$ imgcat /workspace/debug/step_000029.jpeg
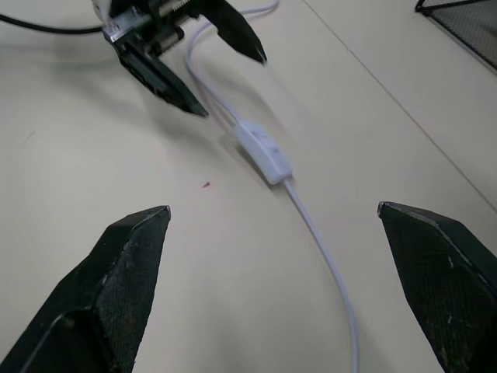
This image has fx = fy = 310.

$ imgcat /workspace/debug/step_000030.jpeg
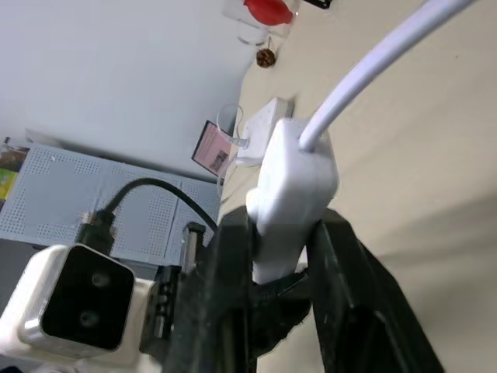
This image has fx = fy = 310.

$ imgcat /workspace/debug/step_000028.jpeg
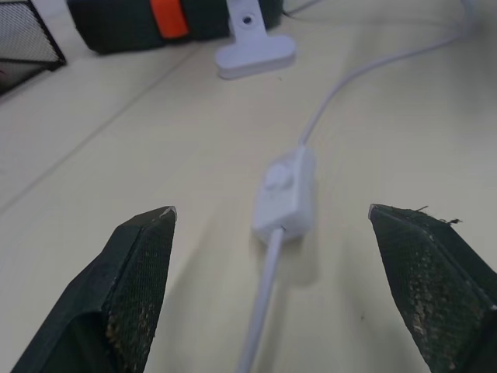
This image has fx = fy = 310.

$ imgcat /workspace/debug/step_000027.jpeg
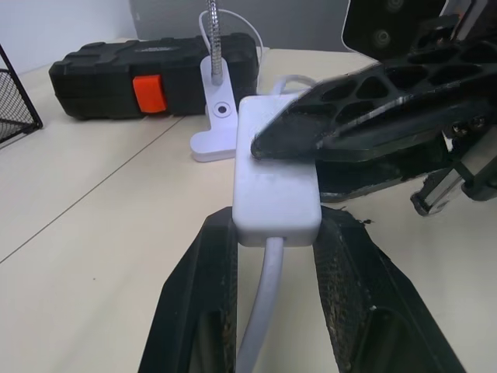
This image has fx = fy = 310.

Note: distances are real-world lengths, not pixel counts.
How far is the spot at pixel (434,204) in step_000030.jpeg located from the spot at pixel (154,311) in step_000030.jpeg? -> ~158 mm
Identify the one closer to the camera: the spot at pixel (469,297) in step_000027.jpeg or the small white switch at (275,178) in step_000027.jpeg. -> The small white switch at (275,178) in step_000027.jpeg, I think.
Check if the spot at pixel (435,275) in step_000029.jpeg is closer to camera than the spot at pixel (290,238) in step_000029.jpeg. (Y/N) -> Y.
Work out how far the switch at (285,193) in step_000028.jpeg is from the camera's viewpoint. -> I'd say 130 mm.
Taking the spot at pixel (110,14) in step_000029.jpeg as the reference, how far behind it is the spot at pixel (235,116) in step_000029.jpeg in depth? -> About 64 mm.
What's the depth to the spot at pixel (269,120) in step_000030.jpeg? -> The spot at pixel (269,120) in step_000030.jpeg sits about 471 mm away.
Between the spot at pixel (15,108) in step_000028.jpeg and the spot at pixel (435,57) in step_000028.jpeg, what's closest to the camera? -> The nearer one is the spot at pixel (435,57) in step_000028.jpeg.
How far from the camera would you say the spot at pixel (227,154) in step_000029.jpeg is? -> 257 mm.
